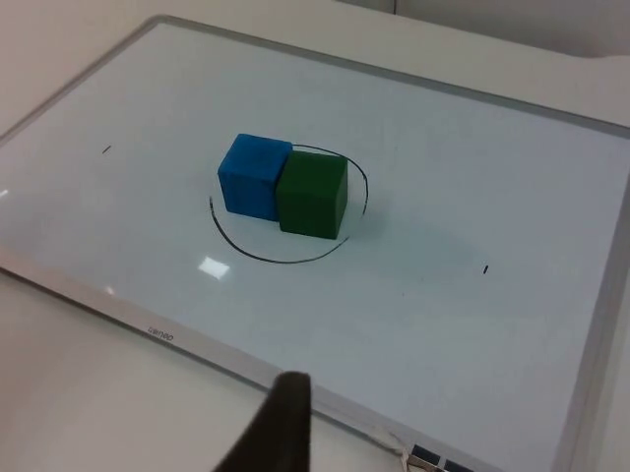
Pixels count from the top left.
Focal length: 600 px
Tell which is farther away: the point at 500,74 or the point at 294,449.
The point at 500,74.

